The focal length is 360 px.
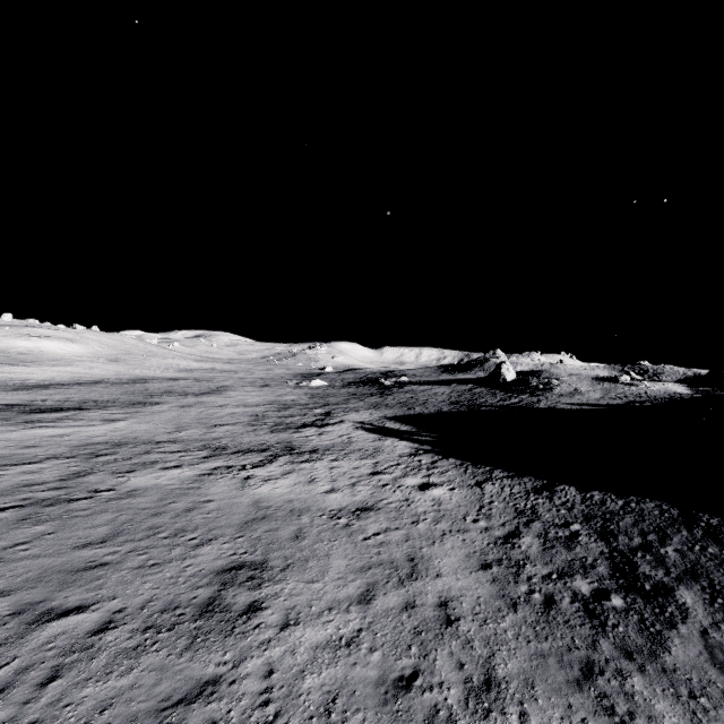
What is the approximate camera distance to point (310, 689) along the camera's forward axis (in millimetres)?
7168

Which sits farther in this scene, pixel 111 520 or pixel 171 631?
pixel 111 520

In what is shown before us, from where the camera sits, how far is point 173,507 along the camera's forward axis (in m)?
14.6

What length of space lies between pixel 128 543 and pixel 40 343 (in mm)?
81044

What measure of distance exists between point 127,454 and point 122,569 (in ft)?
40.8

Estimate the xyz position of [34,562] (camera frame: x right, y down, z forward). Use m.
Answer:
(-9.46, 5.80, 10.45)

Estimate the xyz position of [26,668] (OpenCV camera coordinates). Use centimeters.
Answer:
(-665, 606, 717)

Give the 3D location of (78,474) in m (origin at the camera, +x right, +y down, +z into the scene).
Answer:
(-13.55, 5.38, 17.31)

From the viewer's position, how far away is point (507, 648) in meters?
8.52

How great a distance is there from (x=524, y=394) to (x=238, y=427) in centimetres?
3724

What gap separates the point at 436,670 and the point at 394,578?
10.6 feet

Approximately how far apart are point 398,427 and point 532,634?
24719mm

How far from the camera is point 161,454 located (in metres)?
21.4

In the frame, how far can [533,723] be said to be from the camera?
6.76 meters

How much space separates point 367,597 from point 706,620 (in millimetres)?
9040

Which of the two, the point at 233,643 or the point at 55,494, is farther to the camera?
the point at 55,494

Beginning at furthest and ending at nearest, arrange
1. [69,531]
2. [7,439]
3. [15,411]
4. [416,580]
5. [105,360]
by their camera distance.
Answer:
1. [105,360]
2. [15,411]
3. [7,439]
4. [69,531]
5. [416,580]

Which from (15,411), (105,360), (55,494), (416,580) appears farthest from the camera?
(105,360)

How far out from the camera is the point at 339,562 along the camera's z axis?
458 inches

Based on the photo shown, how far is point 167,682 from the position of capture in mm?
7086

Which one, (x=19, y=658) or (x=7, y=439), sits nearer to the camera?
(x=19, y=658)

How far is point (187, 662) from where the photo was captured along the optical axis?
7570 mm

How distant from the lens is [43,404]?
33531mm
